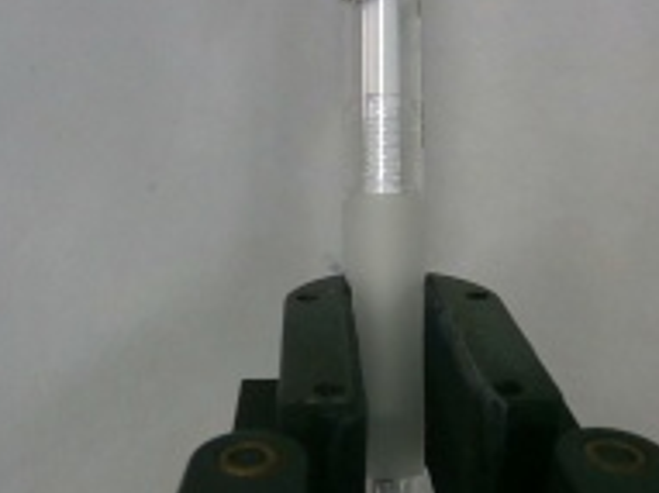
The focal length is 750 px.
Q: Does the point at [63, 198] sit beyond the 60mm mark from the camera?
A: Yes
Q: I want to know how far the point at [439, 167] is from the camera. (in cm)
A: 13.4cm
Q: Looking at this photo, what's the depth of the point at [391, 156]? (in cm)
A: 9.6cm
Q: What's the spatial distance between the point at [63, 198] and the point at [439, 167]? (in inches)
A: 2.6in
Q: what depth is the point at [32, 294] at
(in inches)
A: 5.0in
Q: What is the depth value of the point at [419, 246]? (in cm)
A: 9.5cm
